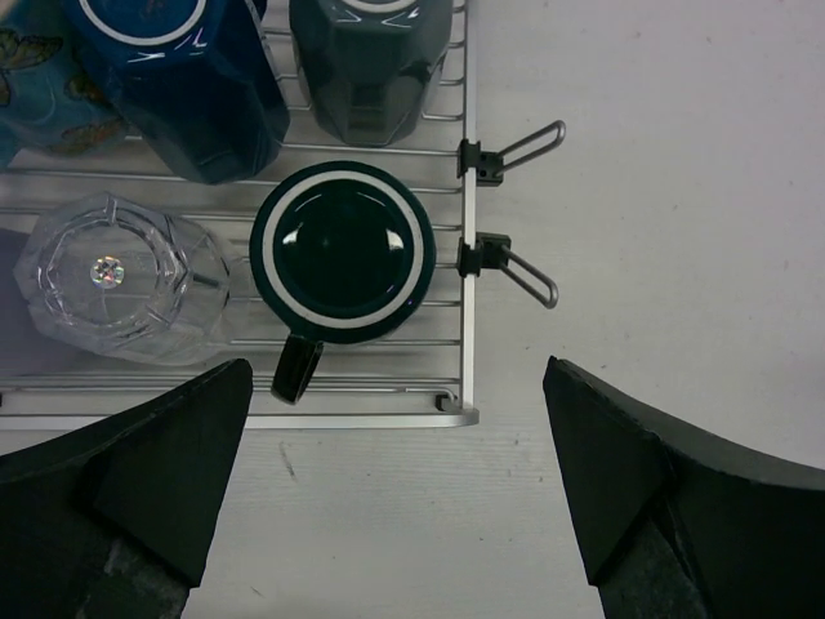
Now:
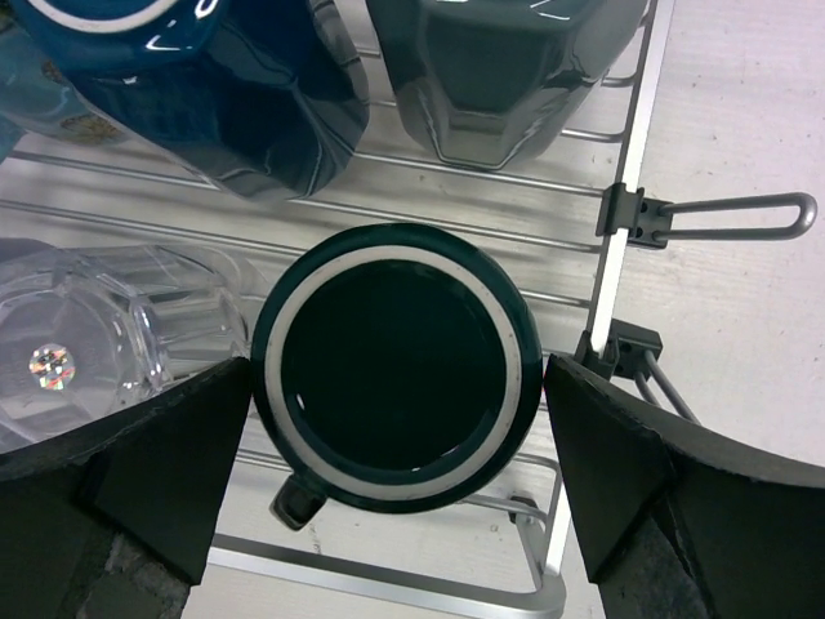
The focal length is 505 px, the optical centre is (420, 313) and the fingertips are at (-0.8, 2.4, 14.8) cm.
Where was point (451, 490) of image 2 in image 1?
[390, 316]
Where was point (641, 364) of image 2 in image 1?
[500, 255]
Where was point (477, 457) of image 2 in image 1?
[404, 291]
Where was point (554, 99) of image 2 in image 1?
[413, 88]
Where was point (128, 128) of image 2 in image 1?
[150, 115]
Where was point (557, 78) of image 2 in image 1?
[411, 67]
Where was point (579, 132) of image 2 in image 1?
[435, 119]
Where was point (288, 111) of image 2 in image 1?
[247, 101]
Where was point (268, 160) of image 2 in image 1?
[232, 139]
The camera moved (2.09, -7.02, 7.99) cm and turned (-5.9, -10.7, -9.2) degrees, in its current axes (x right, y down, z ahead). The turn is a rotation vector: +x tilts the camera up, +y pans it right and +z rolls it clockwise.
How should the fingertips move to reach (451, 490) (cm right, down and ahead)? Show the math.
In image 1: (390, 316)
Lens distortion: small
With the camera's turn undone = (390, 316) rotated by (5.9, 10.7, 9.2) degrees = (489, 267)
Shift in y = 267 − 490 = -223 px
Pixels from centre = 267 − 313 = -46 px
Depth = (focal length × move down − pixels from centre × move ahead) / shift = (505 × (-7.02) − (-46) × 7.99) / (-223) = (-3545.1 − (-367.54)) / (-223) = -3177.56 / (-223) = 14.2 cm
Right of the camera = (x − centre x) × depth / focal length = (451 − 420) × 14.2 / 505 = 0.9 cm
Down from the camera = (y − centre y) × depth / focal length = (490 − 313) × 14.2 / 505 = 5.0 cm
From the fingertips = (right, down, depth) − fingertips = (0.9, 5.0, 14.2) − (-0.8, 2.4, 14.8) = (1.7, 2.6, -0.6) cm
Would closing now pinch that exact spot? maybe
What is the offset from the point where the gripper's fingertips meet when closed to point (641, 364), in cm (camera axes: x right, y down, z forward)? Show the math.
In image 1: (500, 255)
Lens distortion: small
With the camera's turn undone = (500, 255) rotated by (5.9, 10.7, 9.2) degrees = (616, 220)
Shift in y = 220 − 364 = -144 px
Pixels from centre = 220 − 313 = -93 px
Depth = (focal length × move down − pixels from centre × move ahead) / shift = (505 × (-7.02) − (-93) × 7.99) / (-144) = (-3545.1 − (-743.07)) / (-144) = -2802.03 / (-144) = 19.5 cm
Right of the camera = (x − centre x) × depth / focal length = (641 − 420) × 19.5 / 505 = 8.5 cm
Down from the camera = (y − centre y) × depth / focal length = (364 − 313) × 19.5 / 505 = 2.0 cm
From the fingertips = (right, down, depth) − fingertips = (8.5, 2.0, 19.5) − (-0.8, 2.4, 14.8) = (9.3, -0.4, 4.7) cm
Would closing now pinch that exact spot? no
